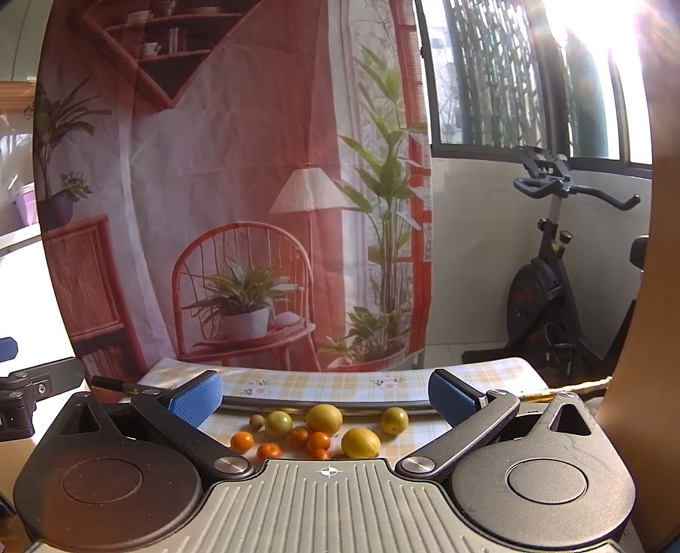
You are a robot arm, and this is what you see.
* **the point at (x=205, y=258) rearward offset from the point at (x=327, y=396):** 16.9 cm
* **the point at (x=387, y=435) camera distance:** 49.4 cm
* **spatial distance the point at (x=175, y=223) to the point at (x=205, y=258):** 12.3 cm
